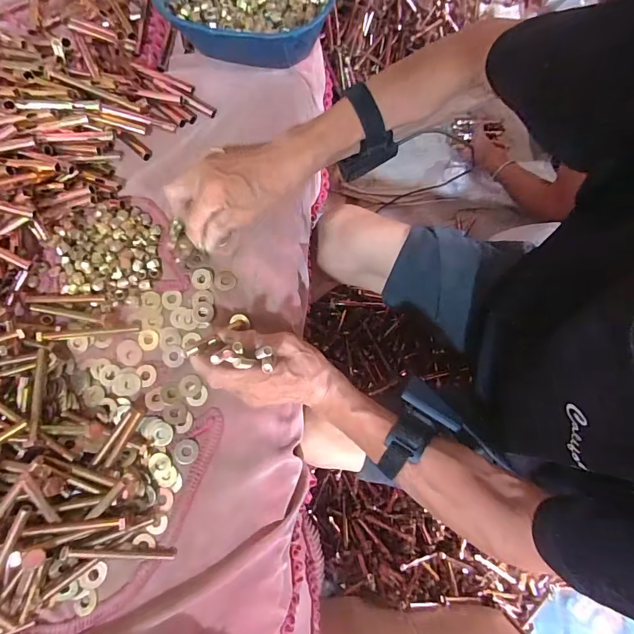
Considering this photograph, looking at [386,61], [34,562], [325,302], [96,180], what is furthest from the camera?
[386,61]

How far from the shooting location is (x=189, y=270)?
46.5cm

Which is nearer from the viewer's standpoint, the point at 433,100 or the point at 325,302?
the point at 433,100

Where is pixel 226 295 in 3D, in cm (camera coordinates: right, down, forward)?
(-10.5, -2.5, 46.0)

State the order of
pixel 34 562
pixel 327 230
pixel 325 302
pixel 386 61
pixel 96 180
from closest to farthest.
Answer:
1. pixel 34 562
2. pixel 96 180
3. pixel 327 230
4. pixel 325 302
5. pixel 386 61

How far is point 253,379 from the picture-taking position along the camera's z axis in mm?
371

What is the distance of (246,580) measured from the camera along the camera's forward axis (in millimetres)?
398

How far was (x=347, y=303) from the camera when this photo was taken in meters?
0.774

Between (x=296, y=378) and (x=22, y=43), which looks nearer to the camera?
(x=296, y=378)

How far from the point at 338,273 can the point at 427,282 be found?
0.447 feet

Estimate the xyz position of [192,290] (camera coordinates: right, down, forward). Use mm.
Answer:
(-144, -31, 461)

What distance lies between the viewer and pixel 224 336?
400 mm

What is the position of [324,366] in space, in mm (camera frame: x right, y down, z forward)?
(8, 50, 407)

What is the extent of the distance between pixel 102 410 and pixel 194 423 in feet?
0.332

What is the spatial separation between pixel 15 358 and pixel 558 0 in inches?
57.91

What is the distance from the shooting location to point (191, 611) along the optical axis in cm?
38.7

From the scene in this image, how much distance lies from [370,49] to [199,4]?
0.563 m

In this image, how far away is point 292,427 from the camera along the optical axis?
441 millimetres

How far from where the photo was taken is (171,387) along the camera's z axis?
0.443m

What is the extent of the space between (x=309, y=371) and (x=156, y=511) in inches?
8.63

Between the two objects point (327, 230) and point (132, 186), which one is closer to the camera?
point (132, 186)

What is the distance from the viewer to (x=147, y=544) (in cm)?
41.1

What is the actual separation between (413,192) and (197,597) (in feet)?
2.892
